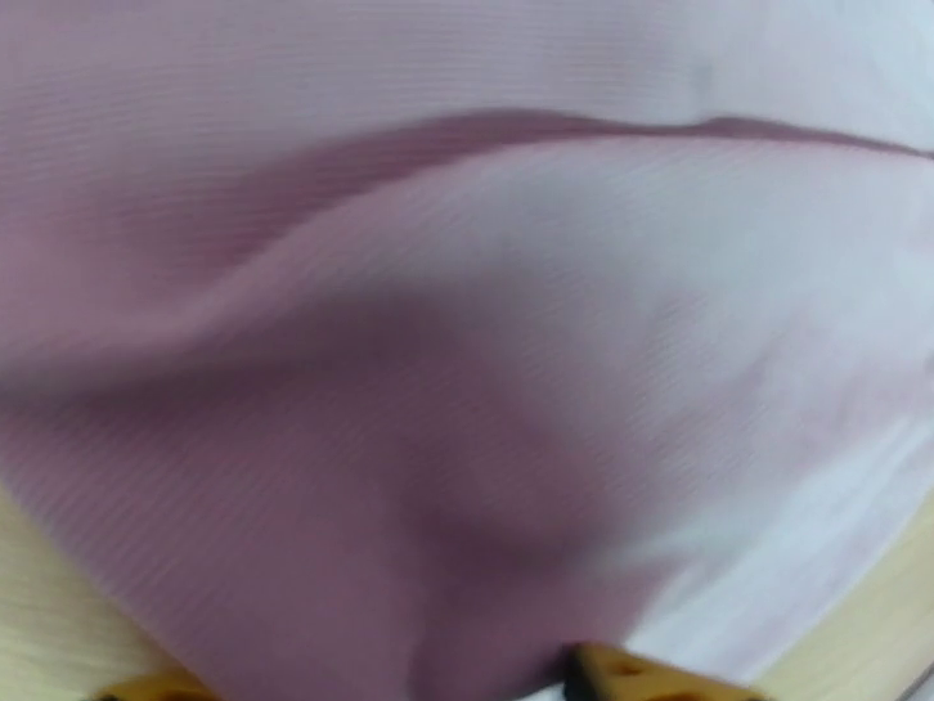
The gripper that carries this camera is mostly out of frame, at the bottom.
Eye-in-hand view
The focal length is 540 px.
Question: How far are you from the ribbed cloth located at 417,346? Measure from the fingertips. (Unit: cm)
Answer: 5.7

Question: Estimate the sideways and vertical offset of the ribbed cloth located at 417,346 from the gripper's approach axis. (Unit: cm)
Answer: 0.4 left / 5.4 up

